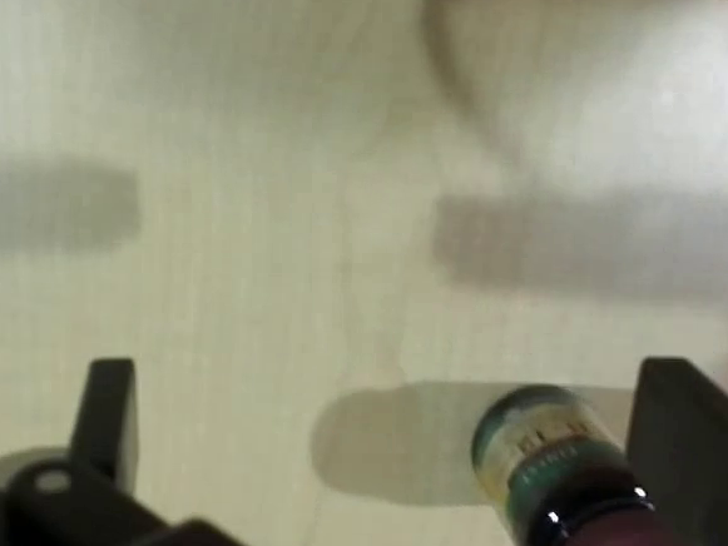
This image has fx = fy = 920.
Checking: how far is the point at (297,303) from my camera right now? Answer in a sentence. Seen from the camera, the point at (297,303) lies at a depth of 12.4 in.
What is the distance between the camera and the point at (612,440)? Answer in a sentence. From the lens, the point at (612,440) is about 12.2 in away.
The point at (434,253) — depth? Answer in a sentence. The point at (434,253) has a depth from the camera of 12.5 in.
